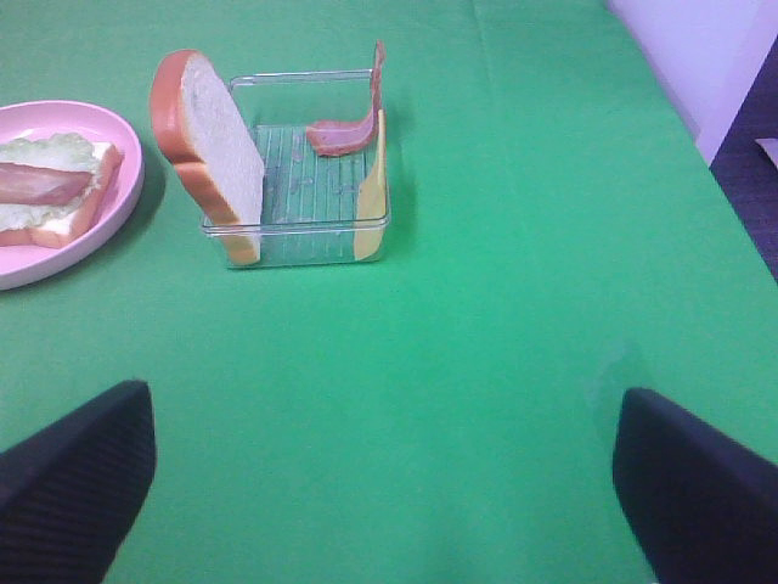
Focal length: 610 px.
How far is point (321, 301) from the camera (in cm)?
43.6
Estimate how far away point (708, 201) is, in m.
0.493
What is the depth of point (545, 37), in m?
0.656
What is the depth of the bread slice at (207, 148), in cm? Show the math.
True size ≈ 11.8 cm
Edge pixels: (165, 59), (244, 224)
Apparent size = √((244 − 165)² + (224 − 59)²) = 183 px
Depth = focal length × true size / apparent size = 610 × 11.8 / 183 = 39.3 cm
